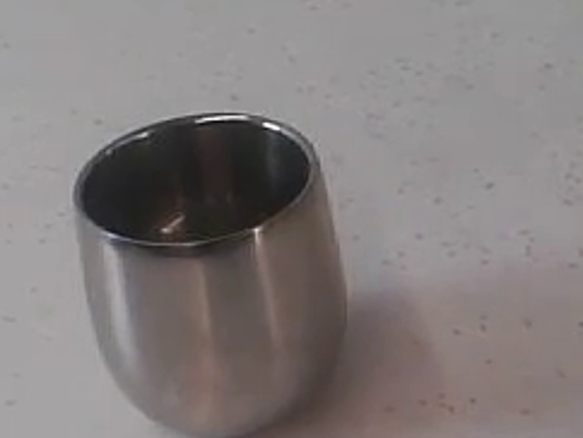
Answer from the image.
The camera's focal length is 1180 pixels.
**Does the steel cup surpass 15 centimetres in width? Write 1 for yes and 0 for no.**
0

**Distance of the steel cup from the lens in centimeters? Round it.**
30

